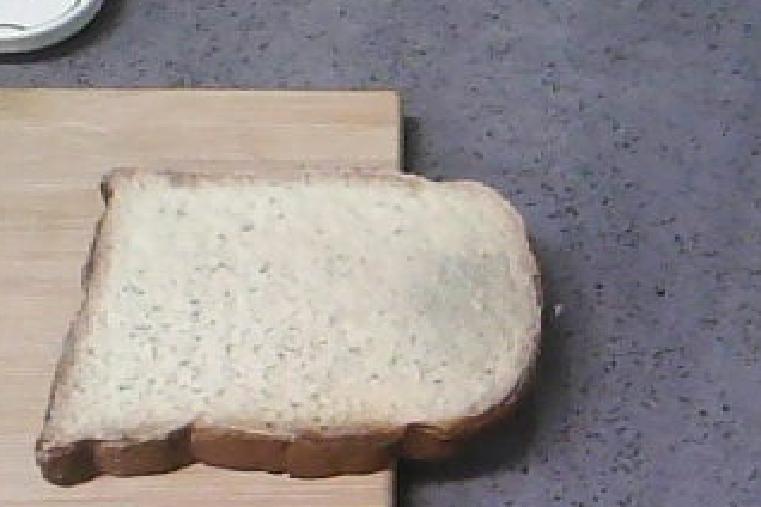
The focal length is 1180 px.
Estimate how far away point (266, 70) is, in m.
0.47
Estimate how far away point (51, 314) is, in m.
0.37
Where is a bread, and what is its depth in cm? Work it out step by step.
Location: (309, 324)
Edges: (72, 327), (539, 327)
Span in pixels = 539 − 72 = 467 px
True span ≈ 13.5 cm
Distance from the camera = focal length × true span / span in pixels = 1180 × 13.5 / 467 = 34.1 cm
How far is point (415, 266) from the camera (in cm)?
35.7
